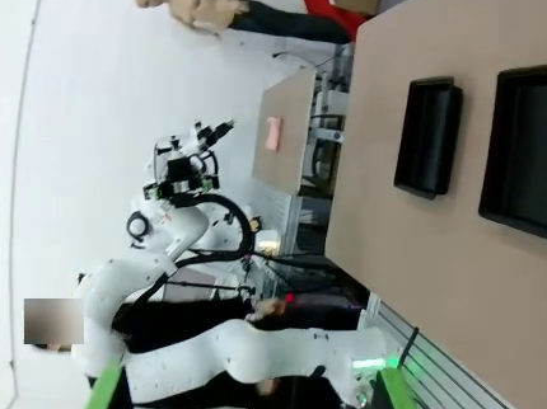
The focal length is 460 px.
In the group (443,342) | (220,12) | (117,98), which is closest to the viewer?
(443,342)

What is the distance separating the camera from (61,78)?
309.0cm

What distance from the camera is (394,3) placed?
280.5 cm

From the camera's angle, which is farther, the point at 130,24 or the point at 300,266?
the point at 130,24

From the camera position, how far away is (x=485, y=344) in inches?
20.68

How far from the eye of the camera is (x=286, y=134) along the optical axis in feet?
7.41

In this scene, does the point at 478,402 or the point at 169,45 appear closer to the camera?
the point at 478,402

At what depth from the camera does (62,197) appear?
318.6cm

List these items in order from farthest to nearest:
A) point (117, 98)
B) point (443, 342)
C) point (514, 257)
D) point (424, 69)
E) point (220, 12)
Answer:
1. point (117, 98)
2. point (220, 12)
3. point (424, 69)
4. point (443, 342)
5. point (514, 257)

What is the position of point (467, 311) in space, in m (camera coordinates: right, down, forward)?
(0.268, 0.142, 0.574)

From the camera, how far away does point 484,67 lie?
600 millimetres

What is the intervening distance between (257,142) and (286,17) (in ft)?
3.21

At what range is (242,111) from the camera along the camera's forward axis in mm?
3544

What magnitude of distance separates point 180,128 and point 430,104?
2881mm

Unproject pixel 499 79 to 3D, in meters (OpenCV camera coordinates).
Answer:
(0.290, -0.165, 0.523)

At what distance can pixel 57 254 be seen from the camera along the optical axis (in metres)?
3.22

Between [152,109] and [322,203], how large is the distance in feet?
5.87

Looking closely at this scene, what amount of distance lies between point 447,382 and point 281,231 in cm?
141.2

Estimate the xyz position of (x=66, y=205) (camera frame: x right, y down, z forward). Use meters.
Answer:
(-1.559, -0.018, 3.202)

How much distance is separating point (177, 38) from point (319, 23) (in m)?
1.09

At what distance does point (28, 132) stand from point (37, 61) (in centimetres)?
55.4

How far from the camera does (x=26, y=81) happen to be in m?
2.99

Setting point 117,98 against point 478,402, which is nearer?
point 478,402
